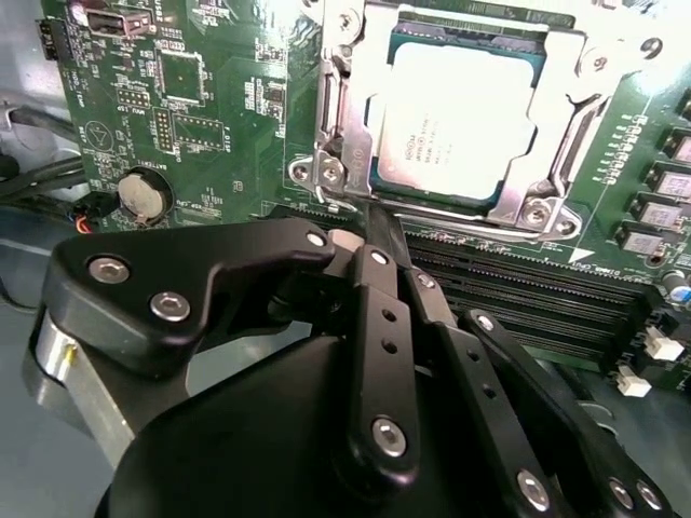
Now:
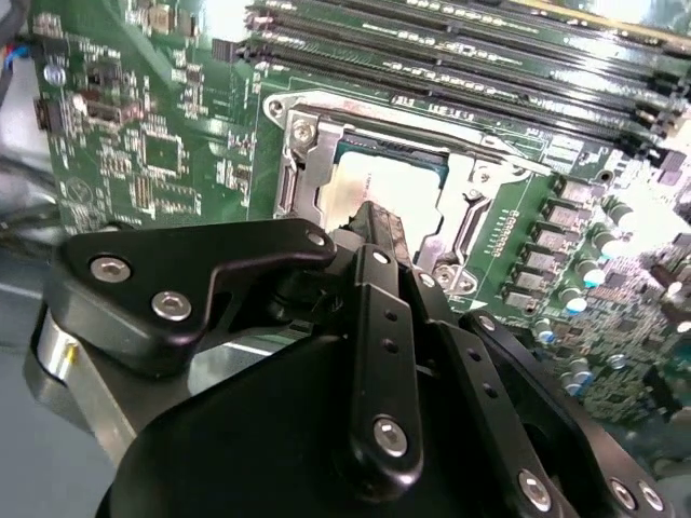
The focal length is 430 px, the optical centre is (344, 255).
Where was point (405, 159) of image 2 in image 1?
[483, 48]
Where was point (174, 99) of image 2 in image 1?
[189, 3]
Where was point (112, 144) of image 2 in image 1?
[127, 71]
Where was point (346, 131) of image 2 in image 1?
[401, 16]
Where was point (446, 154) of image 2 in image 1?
[542, 36]
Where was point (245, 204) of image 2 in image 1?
[281, 134]
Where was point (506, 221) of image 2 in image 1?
[627, 132]
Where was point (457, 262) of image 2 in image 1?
[555, 194]
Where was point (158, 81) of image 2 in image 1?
out of view
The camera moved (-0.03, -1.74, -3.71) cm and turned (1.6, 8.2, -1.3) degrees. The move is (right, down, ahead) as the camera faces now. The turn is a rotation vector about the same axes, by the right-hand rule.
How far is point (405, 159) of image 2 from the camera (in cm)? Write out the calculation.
Match in image 1: (483, 48)
Lens distortion: small
Corrected for the turn = (483, 48) rotated by (-1.6, -8.2, 1.3) degrees = (421, 72)
Shift in y = 72 - 159 = -87 px
Pixels from centre = 72 - 255 = -183 px
Depth = (focal length * move down - pixels from centre * move ahead) / shift = (430 * (-1.74) - (-183) * (-3.71)) / (-87) = (-748.2 - 678.93) / (-87) = -1427.13 / (-87) = 16.4 cm
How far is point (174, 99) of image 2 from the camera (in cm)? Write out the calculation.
Match in image 1: (189, 3)
Lens distortion: small
Corrected for the turn = (189, 3) rotated by (-1.6, -8.2, 1.3) degrees = (125, -1)
Shift in y = -1 - 99 = -100 px
Pixels from centre = -1 - 255 = -256 px
Depth = (focal length * move down - pixels from centre * move ahead) / shift = (430 * (-1.74) - (-256) * (-3.71)) / (-100) = (-748.2 - 949.76) / (-100) = -1697.96 / (-100) = 17.0 cm
